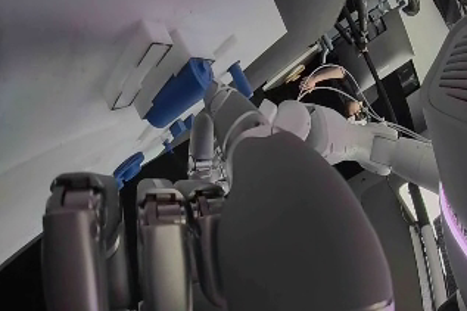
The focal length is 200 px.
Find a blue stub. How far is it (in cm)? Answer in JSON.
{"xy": [193, 78], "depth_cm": 13.3}
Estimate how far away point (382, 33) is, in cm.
107.8
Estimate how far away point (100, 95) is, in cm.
11.8
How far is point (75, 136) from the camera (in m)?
0.127
